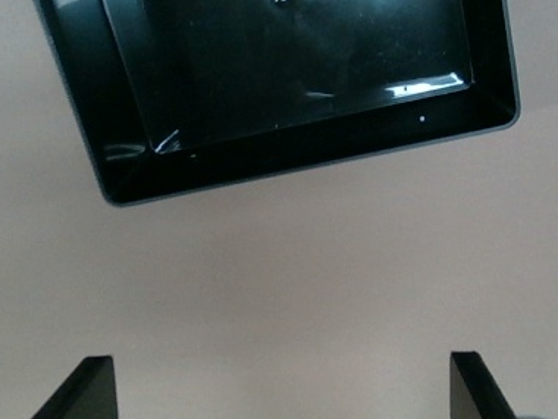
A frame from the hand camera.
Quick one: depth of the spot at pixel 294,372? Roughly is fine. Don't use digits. sixty-three centimetres
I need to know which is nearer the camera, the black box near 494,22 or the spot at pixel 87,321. the black box near 494,22
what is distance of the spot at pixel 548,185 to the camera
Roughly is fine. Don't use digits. fifty-two centimetres
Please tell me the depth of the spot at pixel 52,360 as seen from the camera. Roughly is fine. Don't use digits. sixty-six centimetres
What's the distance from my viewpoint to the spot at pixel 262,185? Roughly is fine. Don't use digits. fifty-five centimetres
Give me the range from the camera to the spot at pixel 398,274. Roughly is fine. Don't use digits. fifty-seven centimetres
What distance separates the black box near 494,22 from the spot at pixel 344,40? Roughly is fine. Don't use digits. fourteen centimetres
